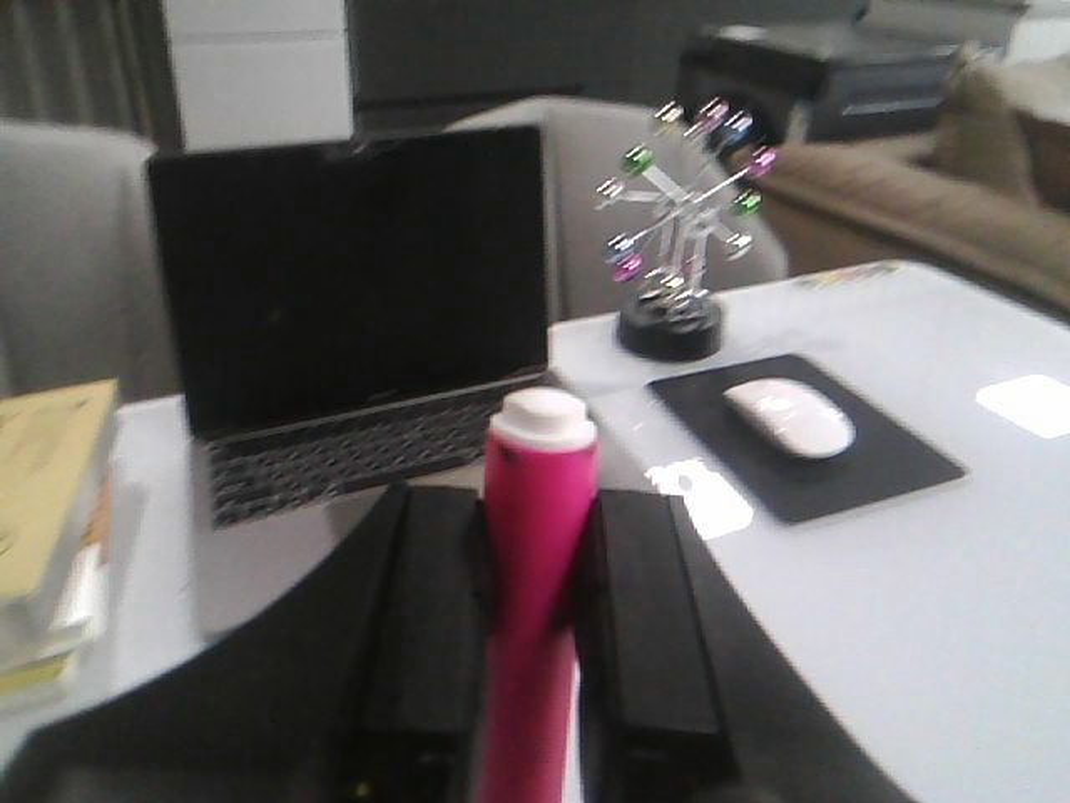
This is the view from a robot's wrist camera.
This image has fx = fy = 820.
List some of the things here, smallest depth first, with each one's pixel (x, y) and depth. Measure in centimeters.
1. book: [81, 614], 42.9 cm
2. book: [56, 445], 50.3 cm
3. black mouse pad: [885, 460], 62.1 cm
4. white computer mouse: [798, 419], 63.0 cm
5. laptop: [350, 320], 63.5 cm
6. gray chair: [81, 293], 88.2 cm
7. gray chair: [585, 141], 98.7 cm

